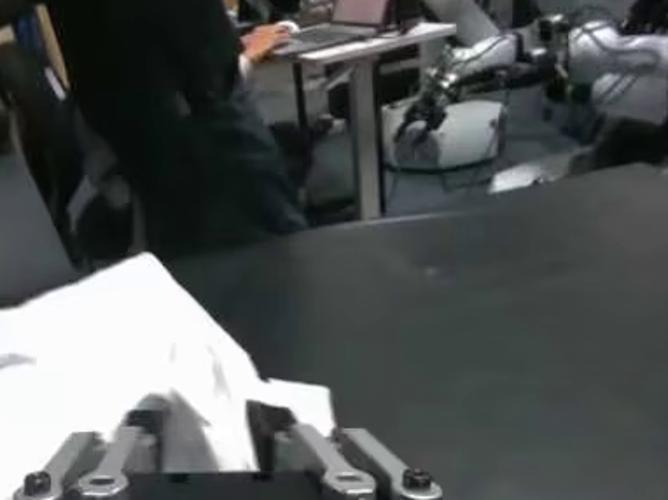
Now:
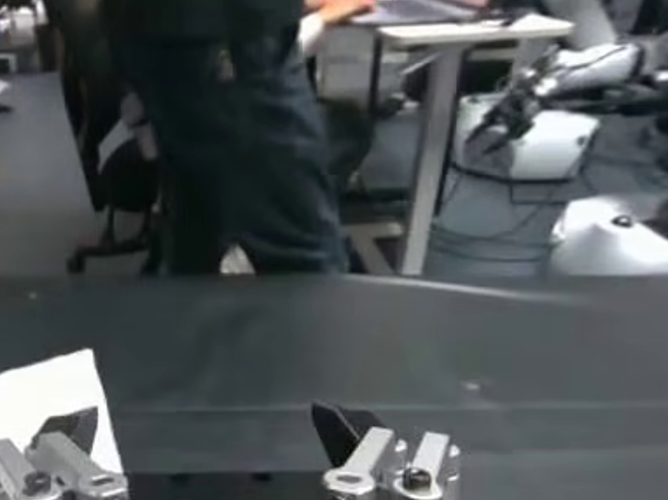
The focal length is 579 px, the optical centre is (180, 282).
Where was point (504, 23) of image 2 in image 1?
[401, 33]
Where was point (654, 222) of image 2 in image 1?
[567, 176]
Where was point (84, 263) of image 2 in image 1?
hidden
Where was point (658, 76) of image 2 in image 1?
[533, 52]
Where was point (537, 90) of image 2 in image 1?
[443, 84]
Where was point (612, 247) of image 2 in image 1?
hidden
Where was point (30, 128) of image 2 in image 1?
out of view
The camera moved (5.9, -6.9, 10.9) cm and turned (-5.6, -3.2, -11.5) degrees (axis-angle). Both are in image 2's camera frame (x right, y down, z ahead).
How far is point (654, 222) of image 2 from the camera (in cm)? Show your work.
Same point in image 1: (567, 176)
Lens distortion: too large to triangulate
Estimated depth ≈ 161.4 cm
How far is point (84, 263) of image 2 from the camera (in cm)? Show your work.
Same point in image 1: hidden, so can't triangulate
Estimated depth ≈ 180.3 cm
